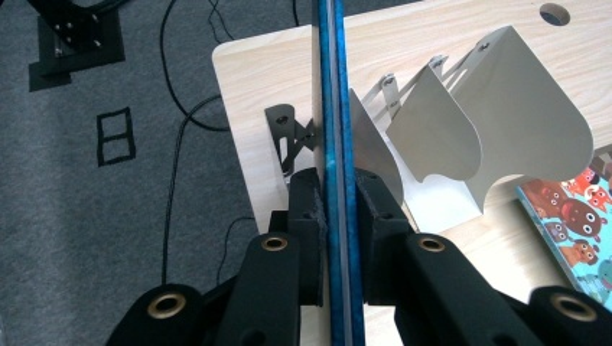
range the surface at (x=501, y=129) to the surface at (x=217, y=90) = 107.2 centimetres.
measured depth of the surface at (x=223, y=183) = 107.0 centimetres.
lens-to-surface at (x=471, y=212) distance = 38.4 centimetres.
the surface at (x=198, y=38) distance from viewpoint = 128.1 centimetres.
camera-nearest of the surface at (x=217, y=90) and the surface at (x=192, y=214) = The surface at (x=192, y=214).
